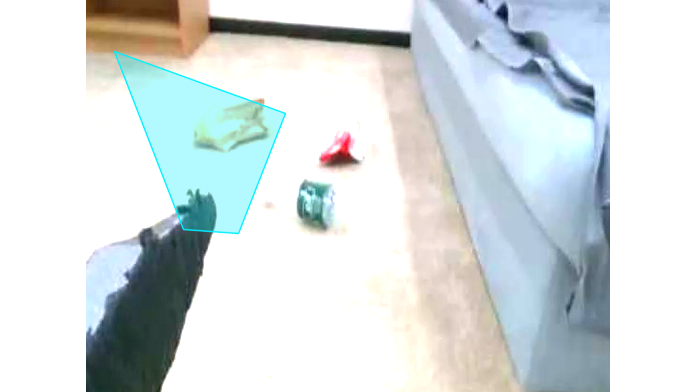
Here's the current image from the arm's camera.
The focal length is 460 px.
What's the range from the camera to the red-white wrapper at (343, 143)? 106.8cm
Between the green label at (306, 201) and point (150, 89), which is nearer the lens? The green label at (306, 201)
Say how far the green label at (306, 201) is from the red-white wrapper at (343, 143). 23.8cm
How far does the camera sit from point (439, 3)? 113.1cm
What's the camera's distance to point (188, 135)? 115.8cm
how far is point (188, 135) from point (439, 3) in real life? 66.7cm
